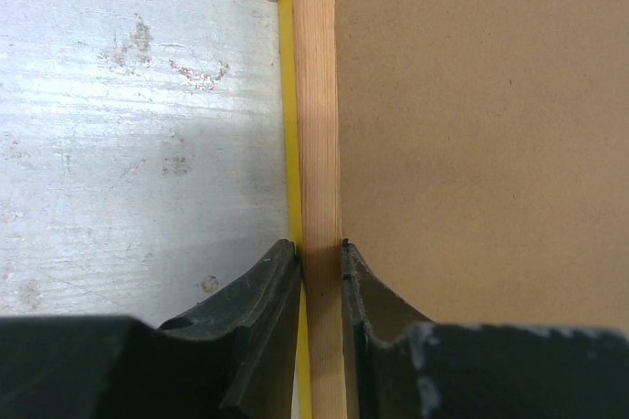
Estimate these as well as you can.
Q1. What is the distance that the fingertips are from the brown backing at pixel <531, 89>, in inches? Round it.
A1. It measures 5 in.

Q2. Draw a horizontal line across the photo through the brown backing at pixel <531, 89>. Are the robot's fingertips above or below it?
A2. The robot's fingertips appear below the brown backing at pixel <531, 89> in the photo.

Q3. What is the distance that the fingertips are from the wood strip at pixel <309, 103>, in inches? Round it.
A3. It measures 2 in.

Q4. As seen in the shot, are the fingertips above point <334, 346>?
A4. Yes.

